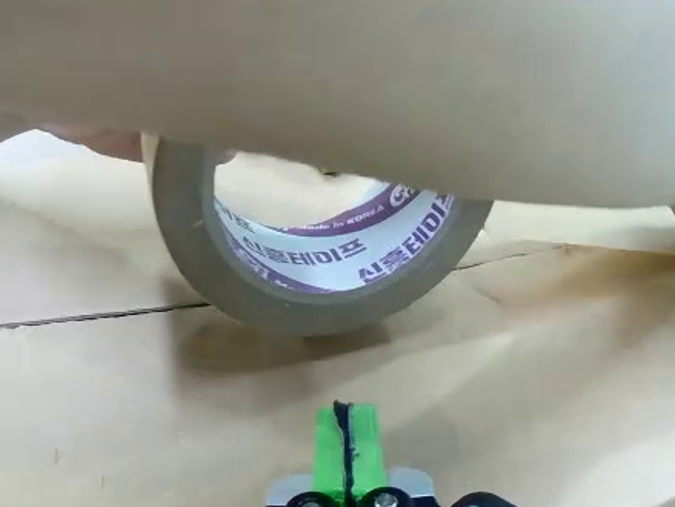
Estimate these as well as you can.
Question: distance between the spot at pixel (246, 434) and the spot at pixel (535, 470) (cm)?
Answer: Roughly 8.8 centimetres

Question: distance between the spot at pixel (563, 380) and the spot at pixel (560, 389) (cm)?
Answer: Roughly 0.4 centimetres

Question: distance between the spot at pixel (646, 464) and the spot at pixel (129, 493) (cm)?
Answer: Roughly 16.5 centimetres

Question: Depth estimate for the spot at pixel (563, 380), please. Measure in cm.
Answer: Roughly 17.8 centimetres

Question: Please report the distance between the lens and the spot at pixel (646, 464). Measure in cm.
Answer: Roughly 15.9 centimetres

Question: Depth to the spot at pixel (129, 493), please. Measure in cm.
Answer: Roughly 13.8 centimetres

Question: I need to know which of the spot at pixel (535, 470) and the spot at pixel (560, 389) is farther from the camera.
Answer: The spot at pixel (560, 389)

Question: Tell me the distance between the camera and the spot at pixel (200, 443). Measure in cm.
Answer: Roughly 15.3 centimetres

